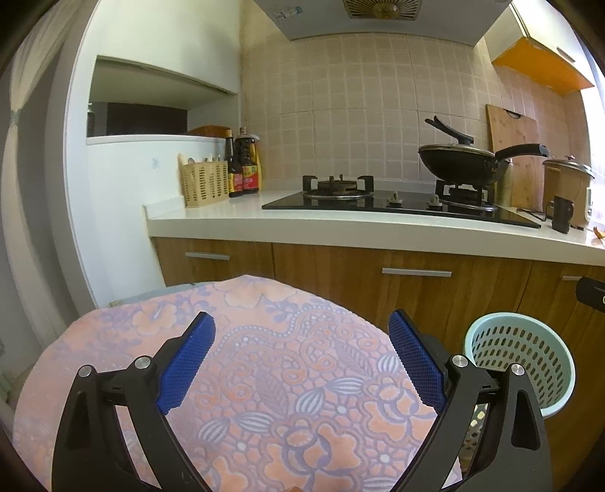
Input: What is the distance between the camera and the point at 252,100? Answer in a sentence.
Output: Measured from the camera, the point at 252,100 is 35.9 inches away.
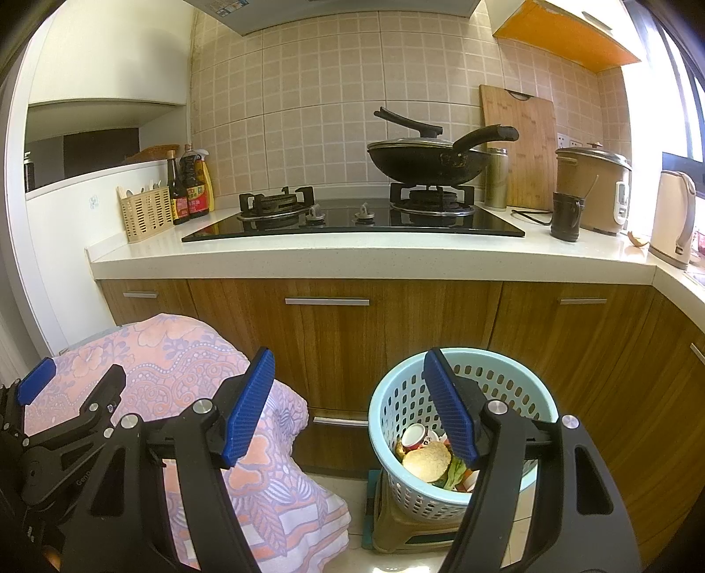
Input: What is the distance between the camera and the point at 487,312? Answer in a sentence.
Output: Measured from the camera, the point at 487,312 is 16.8 inches away.
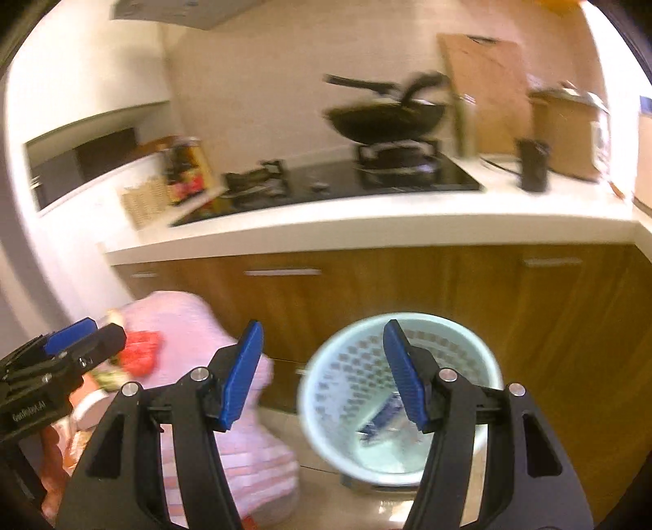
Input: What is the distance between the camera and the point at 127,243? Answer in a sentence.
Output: Measured from the camera, the point at 127,243 is 23.5 inches away.
